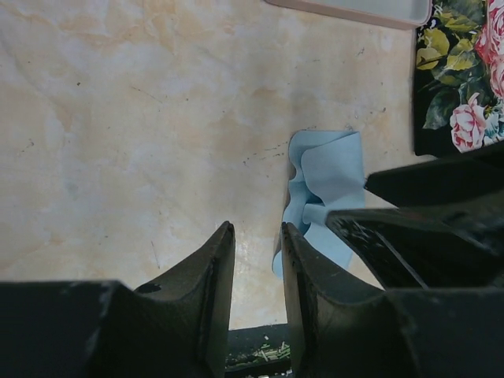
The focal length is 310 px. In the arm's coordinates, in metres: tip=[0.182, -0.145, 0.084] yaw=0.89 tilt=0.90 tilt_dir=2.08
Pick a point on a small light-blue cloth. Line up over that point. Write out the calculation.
Small light-blue cloth: pixel (326, 157)
Spot straight below the gripper: (214, 211)
Error right in the picture ≈ 0.093 m
Error up in the picture ≈ 0.039 m
Picture right, in the arm's axes = (cos(yaw), sin(yaw)) = (cos(0.89), sin(0.89)) = (0.629, 0.777)
Picture up, in the arm's axes = (-sin(yaw), cos(yaw)) = (-0.777, 0.629)
Move = error right · picture right + error up · picture up = 0.093 · (0.629, 0.777) + 0.039 · (-0.777, 0.629) = (0.028, 0.097) m
Target = tip + move = (0.182, -0.145) + (0.028, 0.097) = (0.210, -0.048) m
Distance to move = √(0.028² + 0.097²) = 0.101 m
Lined up to begin with (within 0.02 m)? 0.101 ≥ 0.02, so no
